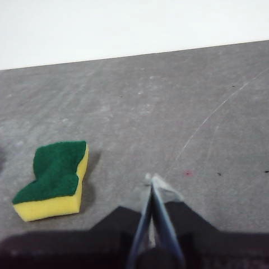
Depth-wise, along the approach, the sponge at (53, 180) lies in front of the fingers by 126 millimetres.
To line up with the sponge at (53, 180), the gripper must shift left.
